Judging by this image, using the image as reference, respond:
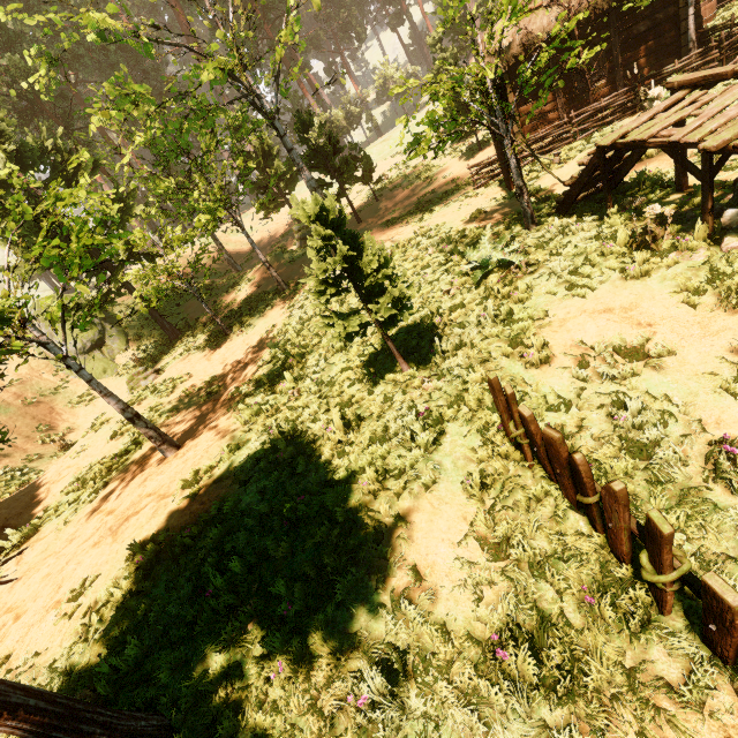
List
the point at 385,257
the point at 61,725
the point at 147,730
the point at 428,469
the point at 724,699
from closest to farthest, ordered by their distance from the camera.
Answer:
the point at 724,699, the point at 61,725, the point at 147,730, the point at 428,469, the point at 385,257

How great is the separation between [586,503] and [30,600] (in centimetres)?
940

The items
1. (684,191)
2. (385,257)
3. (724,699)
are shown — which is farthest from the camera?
(684,191)

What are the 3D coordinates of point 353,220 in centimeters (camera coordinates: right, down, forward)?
(-98, -931, 2319)

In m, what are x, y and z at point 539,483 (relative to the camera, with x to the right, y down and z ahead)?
(2.02, 1.36, 4.38)

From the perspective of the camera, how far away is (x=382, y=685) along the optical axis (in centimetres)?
348

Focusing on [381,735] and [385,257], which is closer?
[381,735]

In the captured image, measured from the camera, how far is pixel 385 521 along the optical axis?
4789mm

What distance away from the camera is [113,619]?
5.02 m

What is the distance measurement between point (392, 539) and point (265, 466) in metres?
2.84

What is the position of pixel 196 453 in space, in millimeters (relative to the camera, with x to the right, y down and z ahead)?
(-3971, 1952, 8500)

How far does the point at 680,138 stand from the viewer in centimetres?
532

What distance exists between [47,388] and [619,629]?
2454cm

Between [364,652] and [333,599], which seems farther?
[333,599]

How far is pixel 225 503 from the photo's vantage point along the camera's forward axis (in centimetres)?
606

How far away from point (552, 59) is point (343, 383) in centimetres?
1584

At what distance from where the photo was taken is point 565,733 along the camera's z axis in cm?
293

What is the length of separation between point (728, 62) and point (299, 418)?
17.4 meters

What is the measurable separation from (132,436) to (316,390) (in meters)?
7.59

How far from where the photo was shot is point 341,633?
391 cm

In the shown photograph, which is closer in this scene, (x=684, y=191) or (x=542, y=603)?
(x=542, y=603)

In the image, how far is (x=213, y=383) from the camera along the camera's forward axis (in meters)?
13.4

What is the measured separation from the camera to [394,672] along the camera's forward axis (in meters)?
3.53
